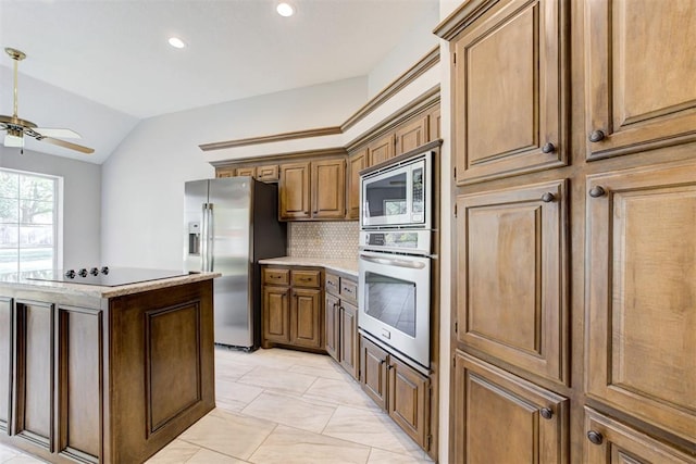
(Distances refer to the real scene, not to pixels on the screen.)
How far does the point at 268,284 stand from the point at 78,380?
6.44ft

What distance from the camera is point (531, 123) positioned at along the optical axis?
1.13 metres

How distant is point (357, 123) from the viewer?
3303 mm

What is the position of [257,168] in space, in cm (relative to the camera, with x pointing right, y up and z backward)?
(-116, 80, -405)

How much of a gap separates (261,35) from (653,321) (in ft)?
11.4

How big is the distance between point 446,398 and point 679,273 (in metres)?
1.15

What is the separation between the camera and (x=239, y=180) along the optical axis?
11.6ft

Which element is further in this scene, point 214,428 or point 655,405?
point 214,428

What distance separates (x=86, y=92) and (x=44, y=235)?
2.34m

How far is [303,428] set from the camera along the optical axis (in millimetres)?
2168

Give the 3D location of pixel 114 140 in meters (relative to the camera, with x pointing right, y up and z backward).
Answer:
(-3.84, 1.50, -5.23)

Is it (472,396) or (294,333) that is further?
(294,333)

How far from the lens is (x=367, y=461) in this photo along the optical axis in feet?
6.10

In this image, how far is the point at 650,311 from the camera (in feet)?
2.79

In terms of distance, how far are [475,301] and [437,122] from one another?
53.9 inches

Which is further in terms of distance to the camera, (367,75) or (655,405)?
(367,75)

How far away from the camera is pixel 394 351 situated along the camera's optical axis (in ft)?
6.86

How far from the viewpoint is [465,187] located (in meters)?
1.43

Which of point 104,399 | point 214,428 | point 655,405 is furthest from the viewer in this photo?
point 214,428

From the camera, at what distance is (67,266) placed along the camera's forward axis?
5051 mm

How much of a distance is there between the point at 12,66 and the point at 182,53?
6.54 ft

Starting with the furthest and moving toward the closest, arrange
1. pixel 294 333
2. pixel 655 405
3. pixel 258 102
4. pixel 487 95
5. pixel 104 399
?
pixel 258 102 > pixel 294 333 > pixel 104 399 > pixel 487 95 > pixel 655 405

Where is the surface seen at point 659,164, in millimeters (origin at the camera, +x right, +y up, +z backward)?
(810, 175, -827)
